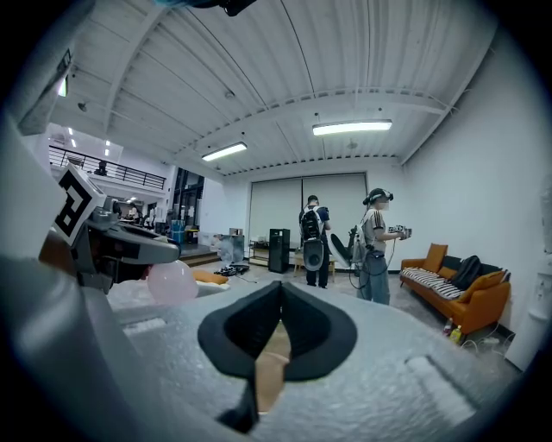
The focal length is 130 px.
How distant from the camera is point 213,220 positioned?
4.743 meters

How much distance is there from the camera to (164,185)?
630.7 centimetres

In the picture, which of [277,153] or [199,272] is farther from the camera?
[277,153]

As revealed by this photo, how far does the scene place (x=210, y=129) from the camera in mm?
2149

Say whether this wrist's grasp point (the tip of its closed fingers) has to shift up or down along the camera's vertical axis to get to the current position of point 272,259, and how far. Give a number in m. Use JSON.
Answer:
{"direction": "down", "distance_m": 1.022}

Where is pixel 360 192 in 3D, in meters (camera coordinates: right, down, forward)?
(2.250, -0.660, 3.156)

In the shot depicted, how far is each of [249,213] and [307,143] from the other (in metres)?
2.808

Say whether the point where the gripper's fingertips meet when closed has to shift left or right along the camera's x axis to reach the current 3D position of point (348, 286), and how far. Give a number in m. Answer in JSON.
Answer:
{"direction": "right", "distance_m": 1.385}

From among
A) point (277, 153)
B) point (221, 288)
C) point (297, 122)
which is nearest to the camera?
point (221, 288)

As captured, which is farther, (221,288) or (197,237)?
(197,237)

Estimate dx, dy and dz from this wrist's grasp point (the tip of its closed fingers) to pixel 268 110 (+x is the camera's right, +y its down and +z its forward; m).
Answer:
(-0.152, -1.768, 1.659)

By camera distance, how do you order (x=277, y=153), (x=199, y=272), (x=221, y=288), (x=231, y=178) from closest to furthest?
(x=221, y=288)
(x=199, y=272)
(x=277, y=153)
(x=231, y=178)

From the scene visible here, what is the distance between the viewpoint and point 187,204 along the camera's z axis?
5744mm

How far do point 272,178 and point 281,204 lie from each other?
2.847 feet

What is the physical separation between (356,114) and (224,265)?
4543mm

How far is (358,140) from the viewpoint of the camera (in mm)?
2325

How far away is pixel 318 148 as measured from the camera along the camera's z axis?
2.855m

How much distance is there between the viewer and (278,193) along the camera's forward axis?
407.1cm

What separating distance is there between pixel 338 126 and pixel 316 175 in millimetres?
2089

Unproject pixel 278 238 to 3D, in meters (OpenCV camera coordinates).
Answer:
(-0.007, 0.546, 3.110)

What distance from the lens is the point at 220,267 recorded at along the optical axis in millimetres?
3172

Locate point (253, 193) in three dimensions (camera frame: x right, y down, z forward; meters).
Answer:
(-0.880, -0.782, 4.411)

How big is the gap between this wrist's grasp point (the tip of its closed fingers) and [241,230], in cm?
427.4

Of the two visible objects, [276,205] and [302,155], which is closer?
[302,155]

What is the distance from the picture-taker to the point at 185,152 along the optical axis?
2.727 metres

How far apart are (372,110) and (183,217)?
25.881 feet

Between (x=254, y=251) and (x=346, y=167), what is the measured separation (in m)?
3.668
